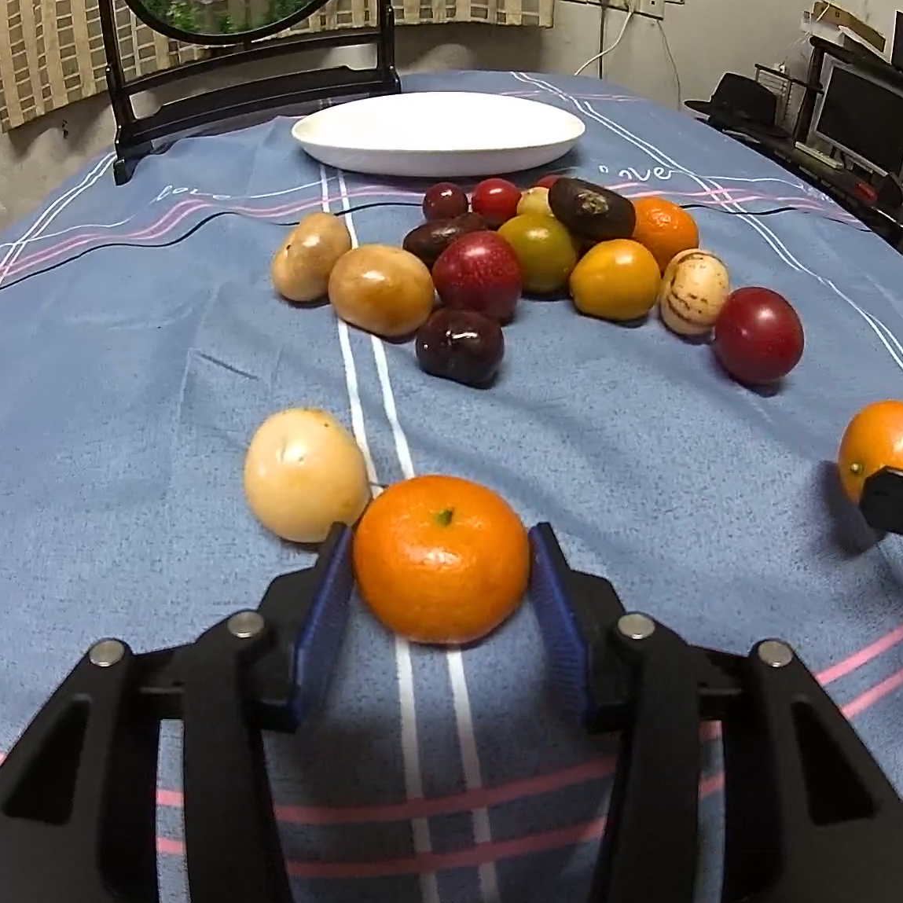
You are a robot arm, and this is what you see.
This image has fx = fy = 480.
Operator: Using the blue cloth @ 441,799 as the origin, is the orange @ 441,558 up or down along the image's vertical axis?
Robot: up
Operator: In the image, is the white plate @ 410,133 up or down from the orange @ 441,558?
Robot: up
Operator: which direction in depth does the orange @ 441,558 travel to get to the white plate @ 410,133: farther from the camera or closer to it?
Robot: farther
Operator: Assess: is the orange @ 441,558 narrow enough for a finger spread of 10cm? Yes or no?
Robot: yes
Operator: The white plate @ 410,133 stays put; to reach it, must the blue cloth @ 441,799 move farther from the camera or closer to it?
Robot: farther
